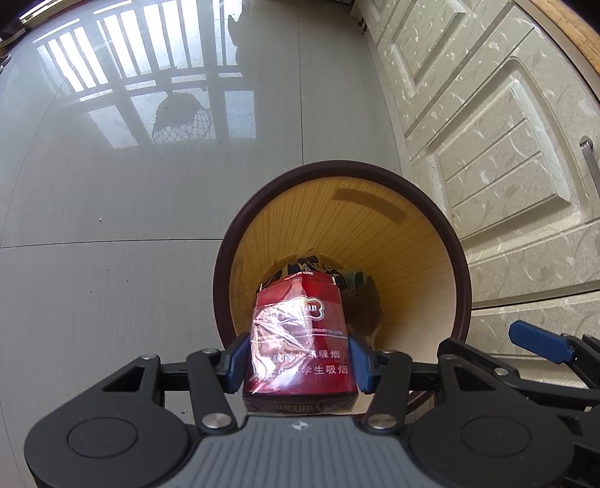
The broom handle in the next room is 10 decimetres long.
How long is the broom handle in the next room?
The broom handle is 10 decimetres long.

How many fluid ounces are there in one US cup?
There are 8 fluid ounces in one US cup.

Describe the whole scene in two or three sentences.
A gripper with blue-tipped fingers holds a shiny red pack over a round bin with a dark rim and a yellowish inside. The bin stands on a glossy grey tiled floor that reflects a bright window. Pale patterned cabinet doors run along the right side.

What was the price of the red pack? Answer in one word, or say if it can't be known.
Unknown

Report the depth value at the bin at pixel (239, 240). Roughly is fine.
~24 centimeters

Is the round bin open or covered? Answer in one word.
Open

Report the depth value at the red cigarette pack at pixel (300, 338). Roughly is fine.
~13 centimeters

